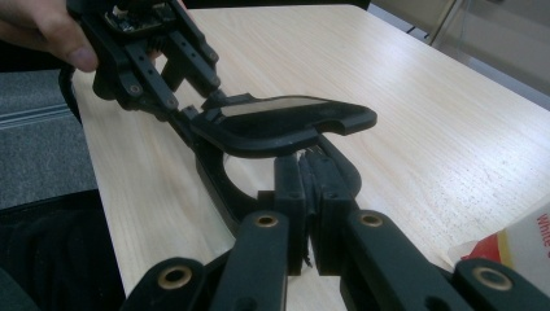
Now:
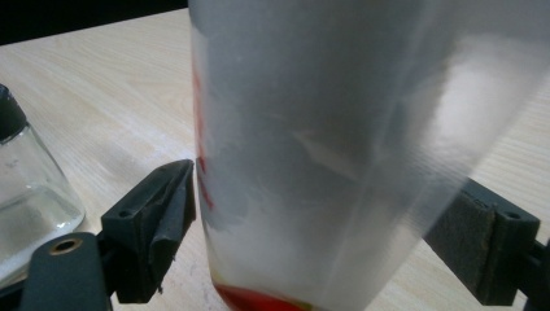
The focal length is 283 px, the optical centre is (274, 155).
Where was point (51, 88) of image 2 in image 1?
[238, 72]
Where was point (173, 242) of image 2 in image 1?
on the gripper
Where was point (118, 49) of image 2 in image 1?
[287, 44]
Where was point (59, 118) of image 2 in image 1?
hidden
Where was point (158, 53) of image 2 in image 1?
[325, 64]
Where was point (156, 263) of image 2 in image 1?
on the gripper
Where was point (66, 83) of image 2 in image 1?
[250, 71]
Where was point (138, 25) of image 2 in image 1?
[297, 16]
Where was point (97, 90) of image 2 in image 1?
[280, 91]
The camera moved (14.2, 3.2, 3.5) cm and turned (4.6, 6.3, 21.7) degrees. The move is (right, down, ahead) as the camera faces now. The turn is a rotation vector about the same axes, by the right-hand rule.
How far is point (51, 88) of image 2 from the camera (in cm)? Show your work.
Same point in image 1: (238, 72)
Lens distortion: small
With the camera's turn undone = (238, 72) rotated by (-4.6, -6.3, -21.7) degrees = (183, 119)
Parallax in x = 183 - 51 = 132 px
Pixels from centre = 183 - 274 = -91 px
Depth = (focal length · move right - pixels from centre · move ahead) / parallax = (283 · 14.2 - (-91) · 3.5) / 132 = (4018.6 - (-318.5)) / 132 = 4337.1 / 132 = 32.9 cm
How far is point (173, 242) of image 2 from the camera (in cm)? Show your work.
Same point in image 1: it moves with the camera, so can't triangulate
Estimated depth ≈ 6.9 cm
